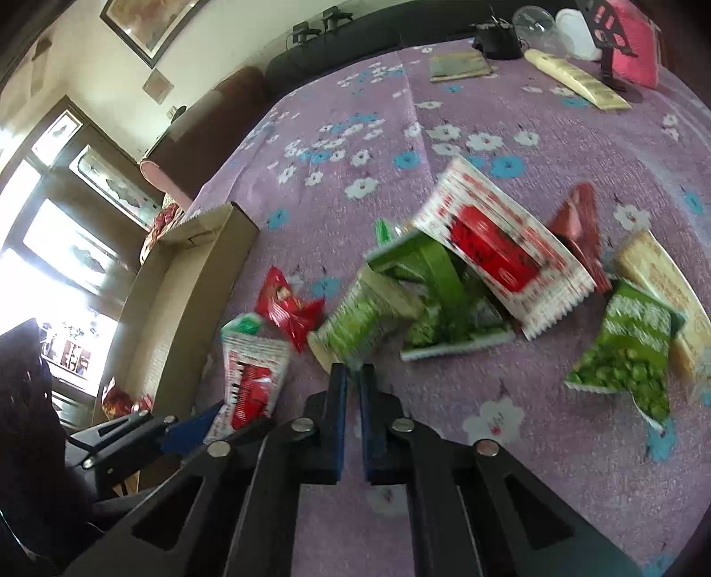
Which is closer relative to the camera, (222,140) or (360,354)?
(360,354)

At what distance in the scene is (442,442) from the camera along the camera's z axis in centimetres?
7.0

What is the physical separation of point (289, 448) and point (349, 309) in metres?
0.073

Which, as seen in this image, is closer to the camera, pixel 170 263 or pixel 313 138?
pixel 313 138

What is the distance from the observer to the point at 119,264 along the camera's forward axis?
2086 millimetres

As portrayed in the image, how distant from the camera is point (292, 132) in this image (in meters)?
0.341

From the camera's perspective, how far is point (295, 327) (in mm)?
143

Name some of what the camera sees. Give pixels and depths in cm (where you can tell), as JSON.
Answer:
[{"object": "green pea packet", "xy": [631, 350]}, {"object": "dark green packet", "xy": [439, 283], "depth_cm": 10.3}, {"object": "red packet", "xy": [289, 306], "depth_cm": 14.9}, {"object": "large white-and-red packet", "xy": [501, 258], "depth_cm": 8.8}, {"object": "pale green snack packet", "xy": [364, 320], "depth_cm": 12.4}, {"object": "beige packet", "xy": [662, 283]}]

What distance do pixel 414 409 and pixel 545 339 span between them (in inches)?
2.56

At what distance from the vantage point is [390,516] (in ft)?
0.296

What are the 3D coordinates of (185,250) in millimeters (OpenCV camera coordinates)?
(-219, -65, 307)

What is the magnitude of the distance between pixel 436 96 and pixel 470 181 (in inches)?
8.55

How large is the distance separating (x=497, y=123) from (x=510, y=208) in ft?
0.478

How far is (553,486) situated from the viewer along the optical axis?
66 millimetres

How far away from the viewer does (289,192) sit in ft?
0.800

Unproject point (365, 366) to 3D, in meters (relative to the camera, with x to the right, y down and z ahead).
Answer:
(0.006, 0.028, 0.116)

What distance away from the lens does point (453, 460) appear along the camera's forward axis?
0.063 m

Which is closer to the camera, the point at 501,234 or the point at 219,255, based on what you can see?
the point at 501,234
